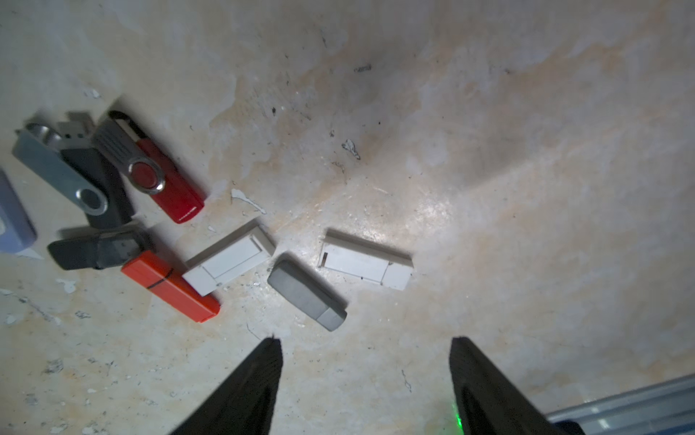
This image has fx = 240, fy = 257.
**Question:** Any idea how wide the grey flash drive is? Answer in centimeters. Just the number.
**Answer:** 2.0

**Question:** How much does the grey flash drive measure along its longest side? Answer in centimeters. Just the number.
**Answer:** 5.6

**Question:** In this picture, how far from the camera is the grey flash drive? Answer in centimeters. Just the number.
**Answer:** 15.1

